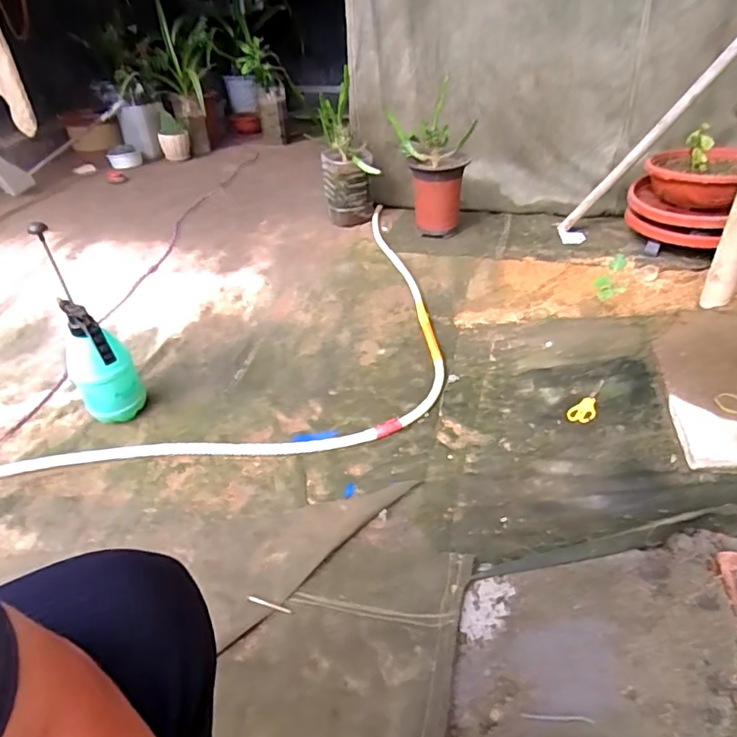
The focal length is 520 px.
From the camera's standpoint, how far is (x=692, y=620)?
0.612 meters

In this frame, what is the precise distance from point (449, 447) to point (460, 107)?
3.629 ft

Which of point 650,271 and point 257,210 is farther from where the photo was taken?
point 257,210

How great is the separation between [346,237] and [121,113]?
1.605m

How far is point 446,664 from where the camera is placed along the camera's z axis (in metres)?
0.696

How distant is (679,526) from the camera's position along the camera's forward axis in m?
0.716

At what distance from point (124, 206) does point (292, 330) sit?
1.177m

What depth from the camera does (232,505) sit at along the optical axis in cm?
97.3

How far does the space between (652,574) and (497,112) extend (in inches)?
53.58

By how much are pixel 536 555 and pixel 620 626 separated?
0.144m

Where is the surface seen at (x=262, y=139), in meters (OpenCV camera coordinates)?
(-0.546, -1.179, 2.658)

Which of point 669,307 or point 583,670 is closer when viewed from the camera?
point 583,670

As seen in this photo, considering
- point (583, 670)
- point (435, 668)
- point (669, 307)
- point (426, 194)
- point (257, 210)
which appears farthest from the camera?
point (257, 210)

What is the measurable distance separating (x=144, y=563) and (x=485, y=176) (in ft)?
5.371

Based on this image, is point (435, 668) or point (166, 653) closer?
point (166, 653)

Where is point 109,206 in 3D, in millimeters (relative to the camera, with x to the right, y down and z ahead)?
(-1051, -659, 2097)

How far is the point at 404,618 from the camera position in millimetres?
759

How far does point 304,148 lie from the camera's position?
2429 millimetres

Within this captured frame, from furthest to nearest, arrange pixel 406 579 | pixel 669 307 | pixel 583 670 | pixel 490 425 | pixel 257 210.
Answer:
pixel 257 210
pixel 669 307
pixel 490 425
pixel 406 579
pixel 583 670

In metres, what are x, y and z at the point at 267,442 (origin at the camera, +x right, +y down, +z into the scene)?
(-0.212, 0.156, 1.087)

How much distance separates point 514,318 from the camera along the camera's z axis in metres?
1.255

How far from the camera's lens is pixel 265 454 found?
1.059 meters

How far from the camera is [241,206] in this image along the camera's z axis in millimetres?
1913
